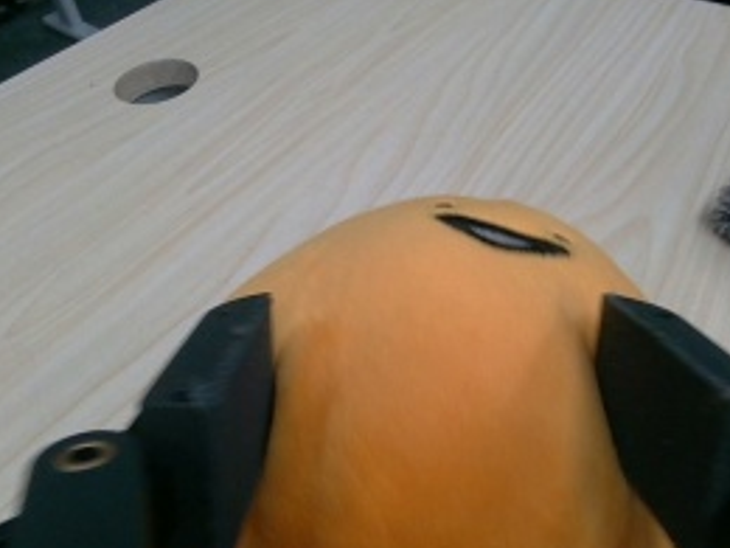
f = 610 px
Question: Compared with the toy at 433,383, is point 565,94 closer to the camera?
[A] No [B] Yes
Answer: A

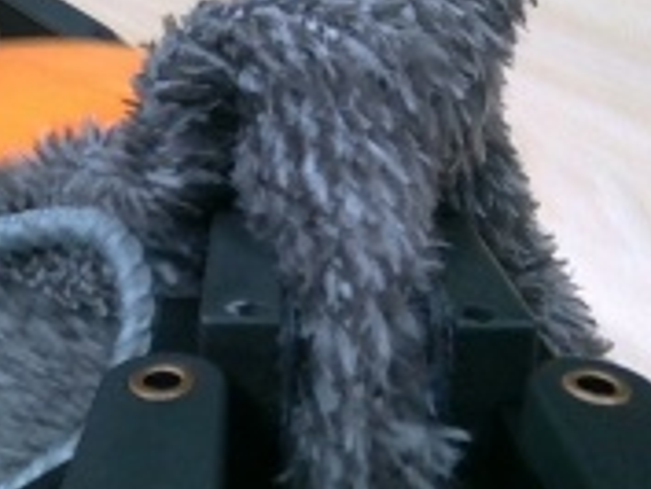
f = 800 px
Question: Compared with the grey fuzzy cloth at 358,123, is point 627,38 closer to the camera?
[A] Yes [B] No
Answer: B

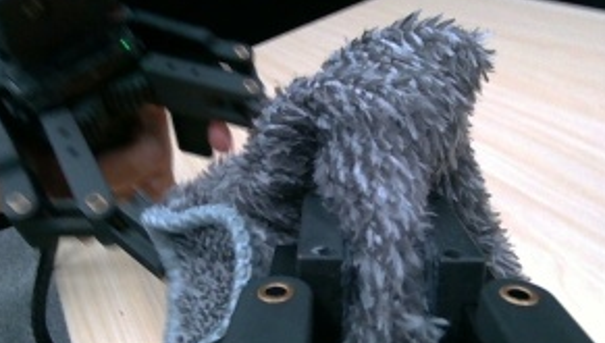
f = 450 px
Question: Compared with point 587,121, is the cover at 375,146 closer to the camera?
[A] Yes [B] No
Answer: A

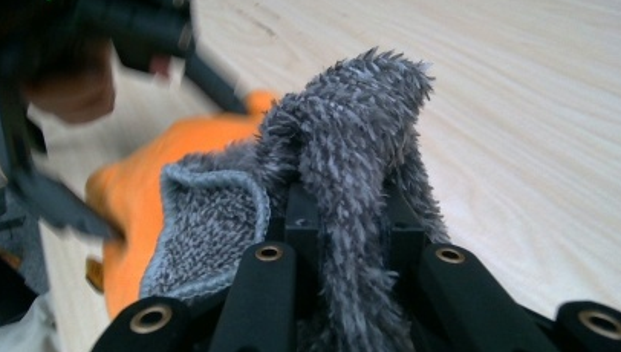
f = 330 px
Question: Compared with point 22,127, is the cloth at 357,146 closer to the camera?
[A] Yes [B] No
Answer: A

